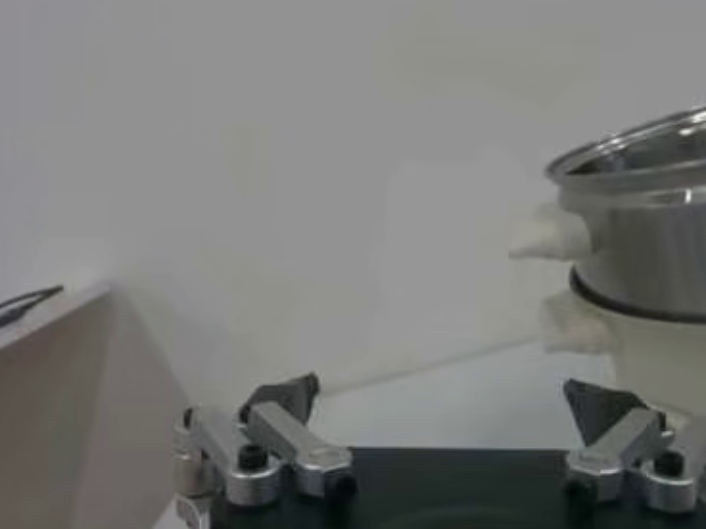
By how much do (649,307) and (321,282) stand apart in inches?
19.46

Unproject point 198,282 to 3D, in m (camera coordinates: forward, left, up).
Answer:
(0.771, 0.180, -0.020)

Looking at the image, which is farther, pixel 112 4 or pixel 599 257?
pixel 112 4

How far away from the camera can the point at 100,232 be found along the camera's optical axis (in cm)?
77.6

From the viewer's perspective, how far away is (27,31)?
74.0 cm

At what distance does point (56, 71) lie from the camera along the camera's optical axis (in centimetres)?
74.4

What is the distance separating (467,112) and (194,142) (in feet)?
1.023

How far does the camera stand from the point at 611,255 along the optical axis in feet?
0.975

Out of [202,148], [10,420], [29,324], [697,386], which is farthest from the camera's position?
[10,420]

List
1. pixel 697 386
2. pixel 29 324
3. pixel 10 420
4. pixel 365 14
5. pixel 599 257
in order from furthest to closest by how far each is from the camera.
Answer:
pixel 10 420 → pixel 365 14 → pixel 29 324 → pixel 599 257 → pixel 697 386

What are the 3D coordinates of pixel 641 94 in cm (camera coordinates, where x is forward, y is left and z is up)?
(65.4, -31.6, 18.6)

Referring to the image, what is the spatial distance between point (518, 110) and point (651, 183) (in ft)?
1.457

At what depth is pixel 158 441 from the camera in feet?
2.701

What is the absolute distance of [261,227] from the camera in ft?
2.447

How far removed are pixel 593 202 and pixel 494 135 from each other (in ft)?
1.342

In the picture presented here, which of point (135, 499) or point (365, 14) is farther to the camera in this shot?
point (135, 499)

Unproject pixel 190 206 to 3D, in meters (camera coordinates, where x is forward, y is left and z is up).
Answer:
(0.754, 0.186, 0.069)

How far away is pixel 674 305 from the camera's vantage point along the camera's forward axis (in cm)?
27.1

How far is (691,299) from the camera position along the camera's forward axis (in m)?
0.263

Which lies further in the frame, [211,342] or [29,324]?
[211,342]

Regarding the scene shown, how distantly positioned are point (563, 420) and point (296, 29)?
49.1 centimetres

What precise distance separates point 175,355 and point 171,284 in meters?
0.088

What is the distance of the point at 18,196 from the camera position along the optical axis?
0.781m
